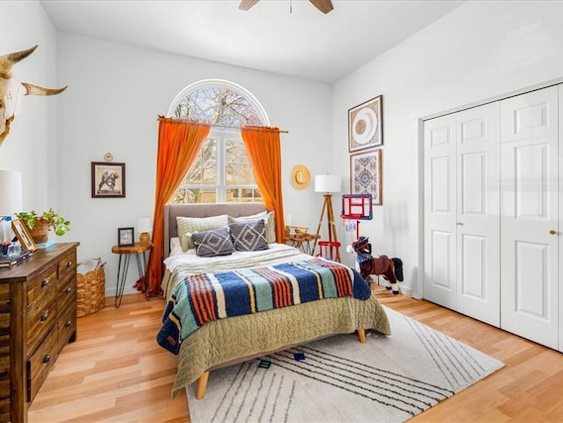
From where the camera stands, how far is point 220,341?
1927 mm

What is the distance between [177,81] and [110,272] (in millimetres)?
2630

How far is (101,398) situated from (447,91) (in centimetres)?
403

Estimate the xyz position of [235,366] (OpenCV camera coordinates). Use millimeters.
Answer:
(-340, 1152, 2185)

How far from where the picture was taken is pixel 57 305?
6.97 ft

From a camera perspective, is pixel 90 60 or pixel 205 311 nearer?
pixel 205 311

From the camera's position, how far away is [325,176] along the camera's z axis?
443cm

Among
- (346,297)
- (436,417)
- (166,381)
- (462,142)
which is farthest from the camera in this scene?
(462,142)

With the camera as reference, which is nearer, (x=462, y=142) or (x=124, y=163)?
(x=462, y=142)

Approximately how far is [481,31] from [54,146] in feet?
15.3

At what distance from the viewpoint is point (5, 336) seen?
1475mm

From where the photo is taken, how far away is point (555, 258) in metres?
2.39

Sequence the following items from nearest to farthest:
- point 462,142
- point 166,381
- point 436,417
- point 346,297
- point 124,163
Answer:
point 436,417, point 166,381, point 346,297, point 462,142, point 124,163

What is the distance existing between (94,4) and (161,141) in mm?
1479

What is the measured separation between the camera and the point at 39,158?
2.91 m

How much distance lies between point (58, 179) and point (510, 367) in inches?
185

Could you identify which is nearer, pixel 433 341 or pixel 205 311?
pixel 205 311

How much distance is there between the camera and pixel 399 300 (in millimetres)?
3534

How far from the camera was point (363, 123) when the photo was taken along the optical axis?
4343mm

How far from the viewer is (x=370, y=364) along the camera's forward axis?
7.16 ft

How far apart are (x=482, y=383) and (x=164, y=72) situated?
4.55m

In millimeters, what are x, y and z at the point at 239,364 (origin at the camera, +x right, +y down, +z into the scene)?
(-314, 1151, 2210)

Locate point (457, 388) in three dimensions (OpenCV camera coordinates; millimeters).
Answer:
(1147, 1154, 1919)
